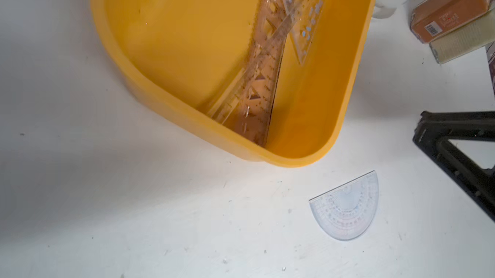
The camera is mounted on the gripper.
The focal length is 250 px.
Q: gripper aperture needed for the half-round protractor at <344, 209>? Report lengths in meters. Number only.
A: 0.058
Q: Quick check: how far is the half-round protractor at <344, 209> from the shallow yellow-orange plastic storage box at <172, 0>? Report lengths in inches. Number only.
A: 9.4
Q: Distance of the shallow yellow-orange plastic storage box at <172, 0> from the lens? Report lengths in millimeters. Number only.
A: 195
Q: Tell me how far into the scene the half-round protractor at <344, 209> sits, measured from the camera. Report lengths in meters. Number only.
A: 0.269
